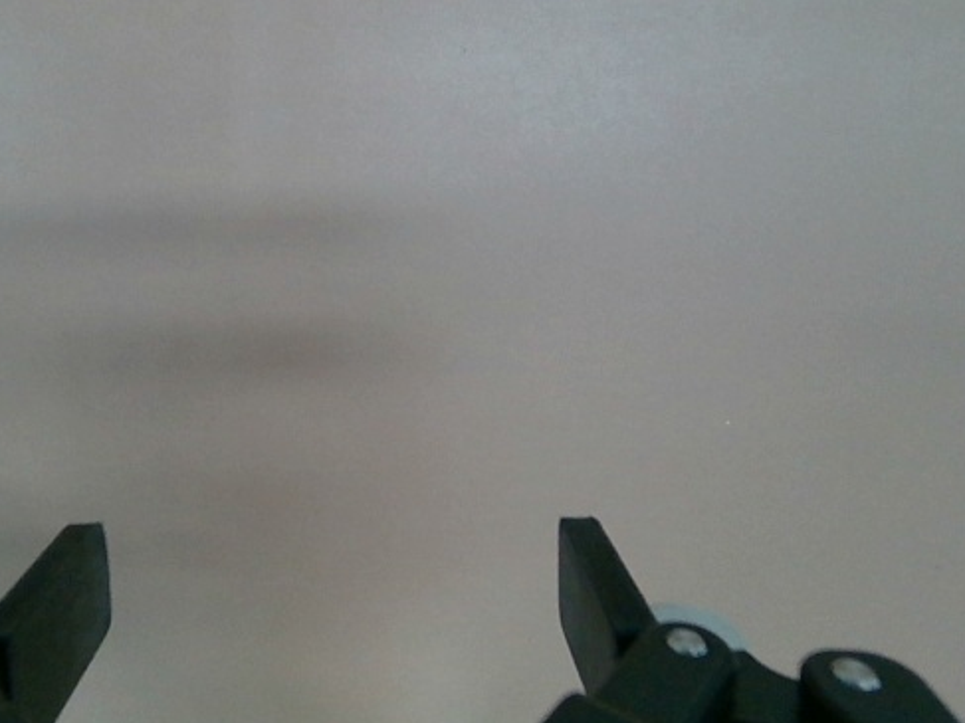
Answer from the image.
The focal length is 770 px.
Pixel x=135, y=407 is 0.0cm above the table.
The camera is 55.8cm above the table.
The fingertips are 40.5cm off the table.
